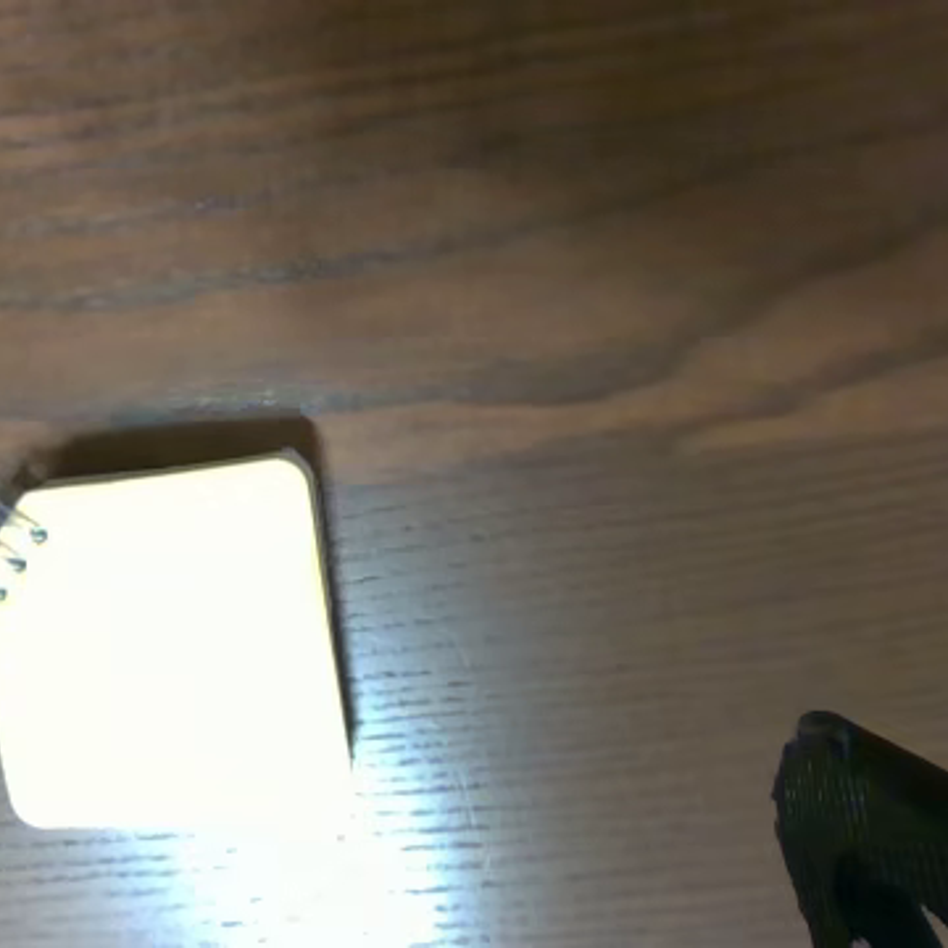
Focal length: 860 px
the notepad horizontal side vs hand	left
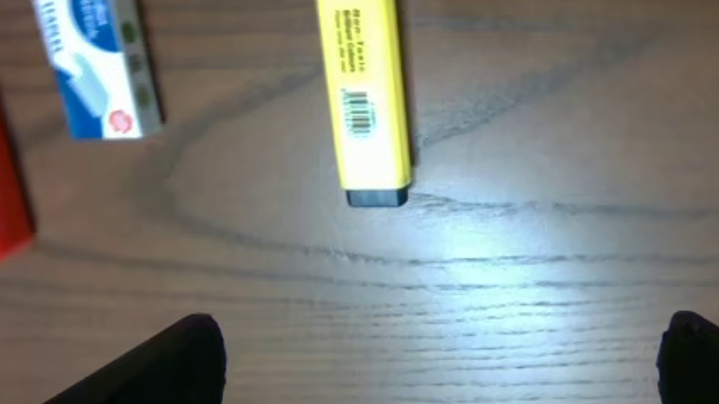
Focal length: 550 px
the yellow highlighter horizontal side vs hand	left
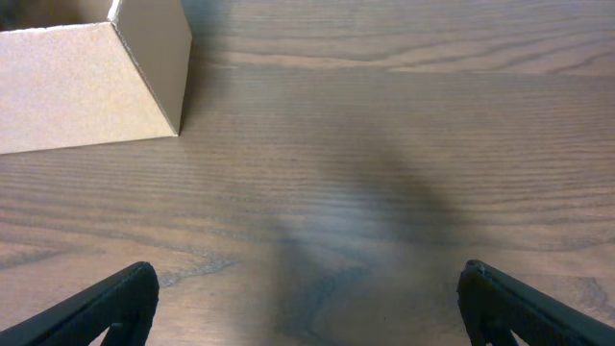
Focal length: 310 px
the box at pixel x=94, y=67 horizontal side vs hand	left
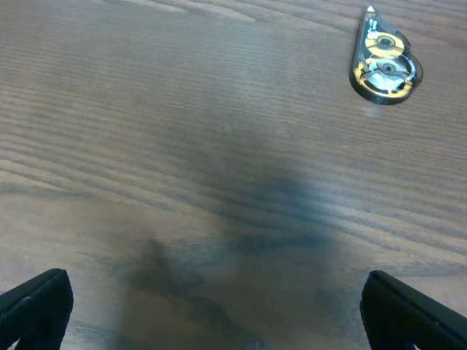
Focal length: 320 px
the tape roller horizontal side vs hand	right
